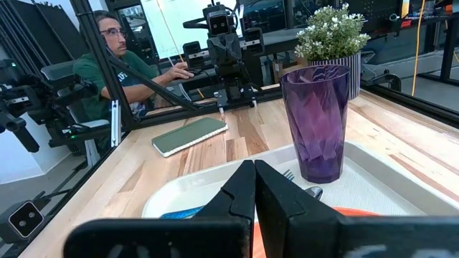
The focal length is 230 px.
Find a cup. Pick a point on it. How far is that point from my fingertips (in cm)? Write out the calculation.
Where the fingertips would meet: pixel (258, 168), depth ≈ 10.9 cm
Cup: pixel (314, 85), depth ≈ 27.8 cm
Ahead = object depth − fingertip depth = 27.8 − 10.9 = 16.9 cm
Right of the fingertips ≈ 8.4 cm
Down from the fingertips ≈ -7.1 cm
Distance = √(ahead² + right² + down²) = √(16.9² + 8.4² + (-7.1)²) = 20.2 cm
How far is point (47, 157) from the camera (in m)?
2.945
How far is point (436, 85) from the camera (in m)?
2.820
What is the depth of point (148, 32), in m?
3.313
